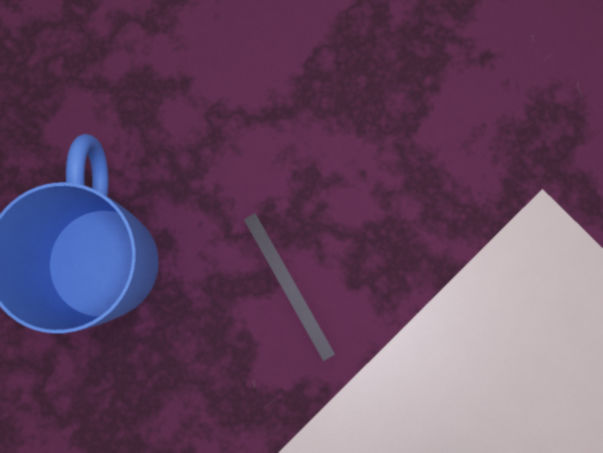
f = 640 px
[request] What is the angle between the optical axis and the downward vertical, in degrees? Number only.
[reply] 6
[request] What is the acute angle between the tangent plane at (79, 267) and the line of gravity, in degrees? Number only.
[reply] 90
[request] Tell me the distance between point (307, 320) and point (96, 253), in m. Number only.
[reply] 0.146
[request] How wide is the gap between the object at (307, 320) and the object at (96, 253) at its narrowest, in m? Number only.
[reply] 0.060
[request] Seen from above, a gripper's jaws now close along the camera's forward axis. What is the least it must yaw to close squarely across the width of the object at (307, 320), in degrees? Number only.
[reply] 60
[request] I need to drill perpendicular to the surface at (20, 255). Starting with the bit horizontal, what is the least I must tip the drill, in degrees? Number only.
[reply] 3
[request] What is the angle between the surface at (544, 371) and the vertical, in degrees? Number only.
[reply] 90
